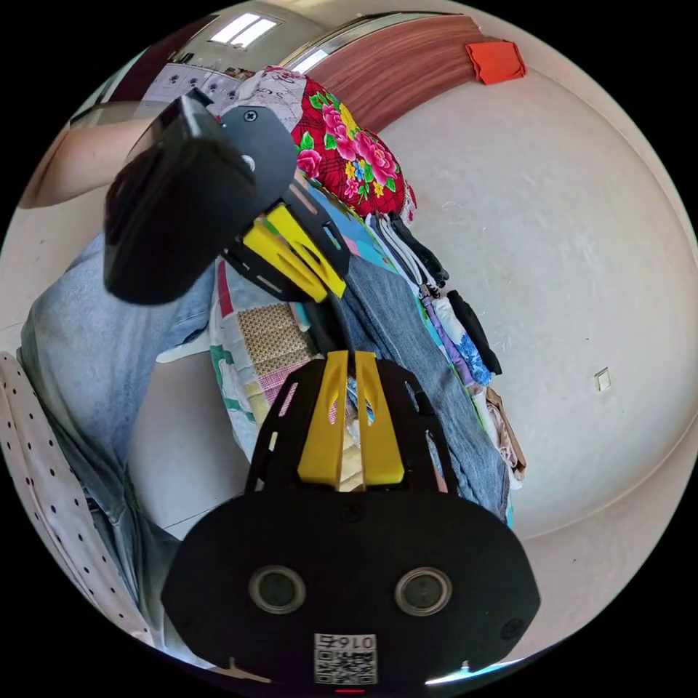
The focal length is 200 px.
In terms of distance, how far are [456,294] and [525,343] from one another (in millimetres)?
662

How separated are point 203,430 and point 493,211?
2.08 metres

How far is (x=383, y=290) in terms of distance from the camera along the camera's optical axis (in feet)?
1.38

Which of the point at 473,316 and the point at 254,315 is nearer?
the point at 254,315

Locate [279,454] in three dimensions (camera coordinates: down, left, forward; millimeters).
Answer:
(35, 25, 64)

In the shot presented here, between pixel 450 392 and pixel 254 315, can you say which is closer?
pixel 254 315

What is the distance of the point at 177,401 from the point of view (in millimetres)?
697

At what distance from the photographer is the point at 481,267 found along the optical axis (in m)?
1.09

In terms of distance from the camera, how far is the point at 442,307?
89.4 centimetres

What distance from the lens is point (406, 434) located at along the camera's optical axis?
0.07m

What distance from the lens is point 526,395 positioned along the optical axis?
1068 mm

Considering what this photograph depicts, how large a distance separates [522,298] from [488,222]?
543 mm

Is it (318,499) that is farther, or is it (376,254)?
(376,254)

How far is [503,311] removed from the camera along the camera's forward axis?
1074mm

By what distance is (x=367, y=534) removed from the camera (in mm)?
40

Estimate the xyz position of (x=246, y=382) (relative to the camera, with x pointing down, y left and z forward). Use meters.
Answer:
(0.035, 0.136, 0.246)

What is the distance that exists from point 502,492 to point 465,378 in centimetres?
58.3

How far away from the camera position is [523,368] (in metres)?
1.06

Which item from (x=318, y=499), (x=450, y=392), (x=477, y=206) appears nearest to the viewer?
(x=318, y=499)

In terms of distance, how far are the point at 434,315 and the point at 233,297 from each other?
0.90 m

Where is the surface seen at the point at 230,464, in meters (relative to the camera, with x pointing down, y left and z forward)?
(0.504, 0.552, 0.765)

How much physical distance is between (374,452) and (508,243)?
154.3cm

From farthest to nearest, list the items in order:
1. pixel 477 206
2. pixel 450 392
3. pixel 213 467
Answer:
pixel 477 206 → pixel 213 467 → pixel 450 392
